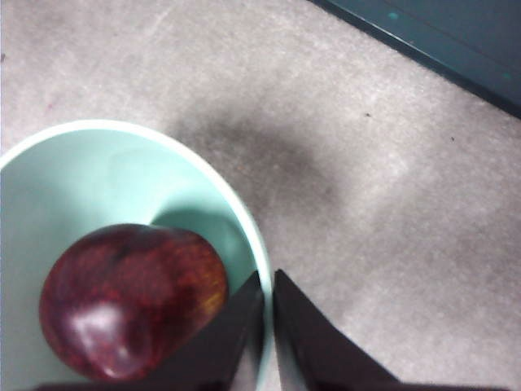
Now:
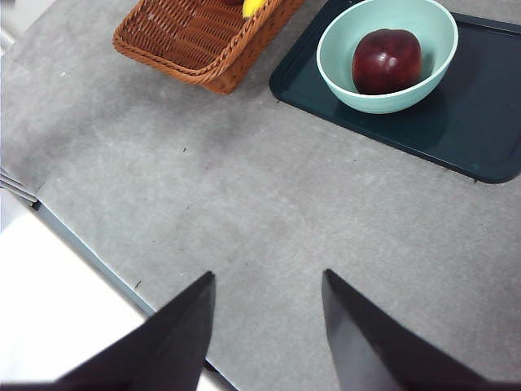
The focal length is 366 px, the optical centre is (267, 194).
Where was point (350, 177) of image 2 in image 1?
[355, 158]
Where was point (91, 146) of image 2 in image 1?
out of view
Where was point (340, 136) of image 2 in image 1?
[337, 48]
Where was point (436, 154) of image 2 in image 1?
out of view
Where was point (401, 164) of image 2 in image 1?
[477, 135]
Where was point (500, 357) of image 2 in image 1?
out of view
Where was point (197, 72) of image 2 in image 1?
out of view
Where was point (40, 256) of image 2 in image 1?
out of view
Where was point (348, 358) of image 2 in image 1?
on the gripper
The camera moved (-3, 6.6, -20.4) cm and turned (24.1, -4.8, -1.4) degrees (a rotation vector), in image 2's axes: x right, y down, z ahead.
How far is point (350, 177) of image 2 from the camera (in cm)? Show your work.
Match in image 1: (355, 158)
Lens distortion: small
Without the rotation = (355, 158) rotated by (-24.1, 4.8, 1.4) degrees = (393, 320)
Disparity in y = 320 - 177 = 143 px
Pixels from centre = 320 - 194 = 126 px
Depth = (focal length · move down - pixels from centre · move ahead) / disparity = (366 · 6.6 - 126 · (-20.4)) / 143 = (2415.6 - (-2570.4)) / 143 = 4986 / 143 = 34.9 cm
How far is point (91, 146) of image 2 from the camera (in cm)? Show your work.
Match in image 1: out of view, so can't triangulate
Depth ≈ 48.4 cm
